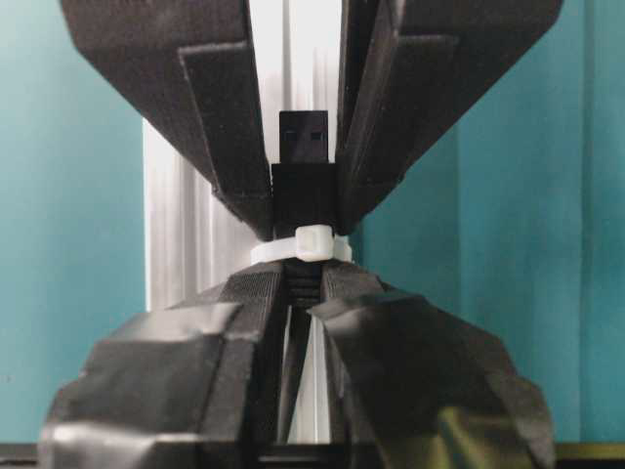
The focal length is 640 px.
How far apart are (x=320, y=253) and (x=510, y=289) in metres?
0.11

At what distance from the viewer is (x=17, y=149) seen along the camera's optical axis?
0.21 meters

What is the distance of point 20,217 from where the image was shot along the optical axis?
0.21m

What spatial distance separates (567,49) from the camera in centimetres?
22.8

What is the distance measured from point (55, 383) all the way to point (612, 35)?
0.757 ft

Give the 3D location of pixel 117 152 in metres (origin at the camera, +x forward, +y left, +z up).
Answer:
(0.213, 0.064, 0.030)

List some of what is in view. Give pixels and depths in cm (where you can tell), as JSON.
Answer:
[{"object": "ring", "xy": [311, 240]}, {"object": "plug", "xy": [305, 147], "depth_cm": 15.3}]

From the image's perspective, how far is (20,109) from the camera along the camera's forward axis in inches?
8.26

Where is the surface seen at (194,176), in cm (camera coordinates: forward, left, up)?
(20.9, 3.7, 2.2)

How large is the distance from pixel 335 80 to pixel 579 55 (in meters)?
0.09

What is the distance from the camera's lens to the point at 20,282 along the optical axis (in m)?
0.21

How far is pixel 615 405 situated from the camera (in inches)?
9.10

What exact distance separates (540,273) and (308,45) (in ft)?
0.38

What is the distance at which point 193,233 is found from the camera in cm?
20.9

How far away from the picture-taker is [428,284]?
8.79 inches
